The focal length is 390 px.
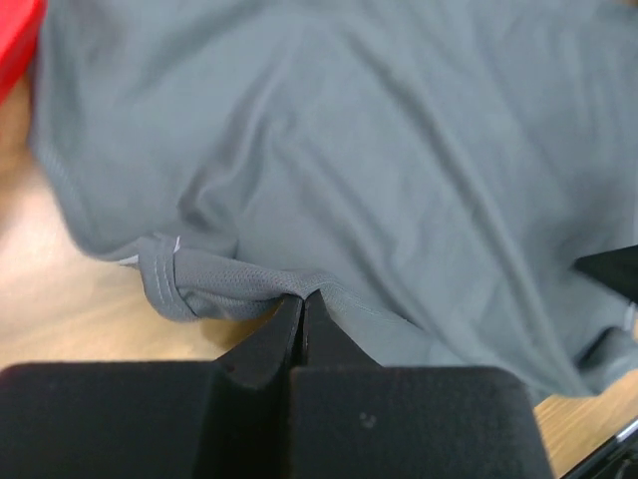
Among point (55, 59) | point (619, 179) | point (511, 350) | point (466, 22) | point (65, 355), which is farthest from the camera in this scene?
point (619, 179)

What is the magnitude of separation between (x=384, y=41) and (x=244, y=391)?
31.0cm

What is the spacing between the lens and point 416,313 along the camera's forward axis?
12.68 inches

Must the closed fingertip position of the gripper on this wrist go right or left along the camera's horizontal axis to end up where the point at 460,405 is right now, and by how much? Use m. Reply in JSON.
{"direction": "right", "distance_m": 0.018}

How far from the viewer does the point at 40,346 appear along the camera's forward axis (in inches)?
9.17

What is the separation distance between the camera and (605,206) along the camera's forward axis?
41.6cm

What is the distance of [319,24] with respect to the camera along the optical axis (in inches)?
10.84

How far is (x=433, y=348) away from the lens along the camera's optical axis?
0.322 meters

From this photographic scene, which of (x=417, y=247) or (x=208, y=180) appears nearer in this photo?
(x=208, y=180)

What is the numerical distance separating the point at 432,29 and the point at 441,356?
26.7 centimetres

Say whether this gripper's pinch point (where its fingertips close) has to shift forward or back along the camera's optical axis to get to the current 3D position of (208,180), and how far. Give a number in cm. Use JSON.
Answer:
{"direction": "forward", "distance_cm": 10.7}

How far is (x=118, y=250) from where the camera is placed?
235 mm

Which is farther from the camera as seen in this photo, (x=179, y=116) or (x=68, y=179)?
(x=179, y=116)

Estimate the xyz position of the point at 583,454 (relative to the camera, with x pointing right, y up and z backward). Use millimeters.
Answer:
(307, -246, -452)

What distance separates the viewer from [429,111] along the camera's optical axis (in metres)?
0.310

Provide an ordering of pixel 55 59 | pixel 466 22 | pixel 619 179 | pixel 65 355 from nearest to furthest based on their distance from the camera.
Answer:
pixel 55 59 < pixel 65 355 < pixel 466 22 < pixel 619 179

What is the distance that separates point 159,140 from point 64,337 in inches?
5.32

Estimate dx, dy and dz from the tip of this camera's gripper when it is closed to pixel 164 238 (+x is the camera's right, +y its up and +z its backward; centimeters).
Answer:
(-8.8, 2.3, -8.5)

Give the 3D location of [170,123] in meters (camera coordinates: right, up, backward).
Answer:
(-0.096, 0.077, -0.246)

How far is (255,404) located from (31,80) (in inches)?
10.08

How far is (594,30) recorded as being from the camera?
37.9 cm

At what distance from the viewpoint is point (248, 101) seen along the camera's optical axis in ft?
0.861

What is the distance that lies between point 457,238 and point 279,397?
32.2cm

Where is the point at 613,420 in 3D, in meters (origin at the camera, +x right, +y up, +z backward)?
(0.353, -0.213, -0.467)

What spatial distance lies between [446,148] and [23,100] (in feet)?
0.950

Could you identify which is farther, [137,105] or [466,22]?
[466,22]

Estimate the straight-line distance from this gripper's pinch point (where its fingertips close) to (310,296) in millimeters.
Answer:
21
